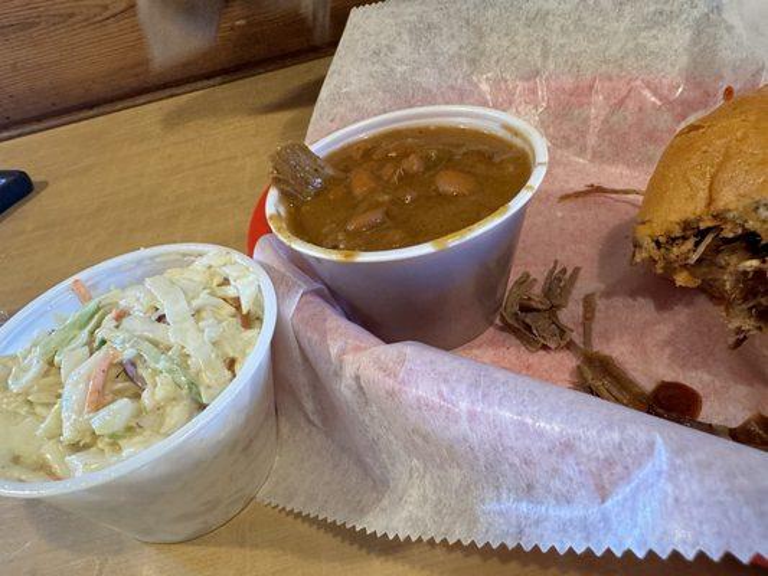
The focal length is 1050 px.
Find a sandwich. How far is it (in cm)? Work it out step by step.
Pixel: (713, 212)
Edges: (716, 108), (731, 344)
Span in pixels = sqrt((731 - 716)^2 + (344 - 108)^2) = 236 px
Physical span: about 6.7 cm
Depth = focal length * physical span / span in pixels = 1050 * 6.7 / 236 = 29.8 cm
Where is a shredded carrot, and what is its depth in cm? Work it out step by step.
Pixel: (98, 383)
Edges: (88, 412), (108, 352)
Span in pixels = sqrt((108 - 88)^2 + (412 - 352)^2) = 63 px
Physical span: about 1.6 cm
Depth = focal length * physical span / span in pixels = 1050 * 1.6 / 63 = 26.7 cm
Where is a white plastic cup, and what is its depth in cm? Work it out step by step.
Pixel: (428, 270)
Edges: (365, 324), (523, 123)
Span in pixels = sqrt((523 - 365)^2 + (324 - 123)^2) = 256 px
Physical span: about 7.3 cm
Depth = focal length * physical span / span in pixels = 1050 * 7.3 / 256 = 29.9 cm
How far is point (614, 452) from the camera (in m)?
0.230
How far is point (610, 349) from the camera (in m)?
0.308
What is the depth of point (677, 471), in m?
0.224
